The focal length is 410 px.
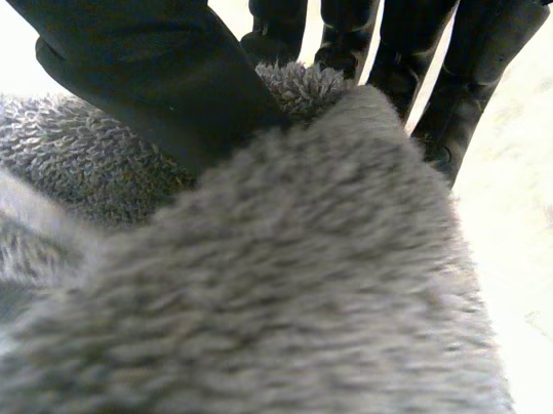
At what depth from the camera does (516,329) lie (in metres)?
0.576

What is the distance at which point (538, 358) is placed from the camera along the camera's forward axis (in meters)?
0.543

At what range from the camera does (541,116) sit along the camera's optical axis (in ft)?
1.728

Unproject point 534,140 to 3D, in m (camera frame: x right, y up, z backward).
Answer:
(0.353, 0.091, -0.538)

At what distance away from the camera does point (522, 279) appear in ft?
1.906

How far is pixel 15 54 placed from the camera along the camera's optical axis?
0.567 m

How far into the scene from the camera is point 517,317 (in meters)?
0.594

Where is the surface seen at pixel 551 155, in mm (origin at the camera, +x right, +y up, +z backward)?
(372, 70, -530)

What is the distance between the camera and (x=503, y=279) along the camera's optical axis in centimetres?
59.6

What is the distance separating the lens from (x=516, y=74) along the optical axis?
0.532 meters

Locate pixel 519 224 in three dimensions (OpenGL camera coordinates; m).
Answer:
(0.351, -0.026, -0.568)

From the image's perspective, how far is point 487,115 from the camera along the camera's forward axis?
0.561 m
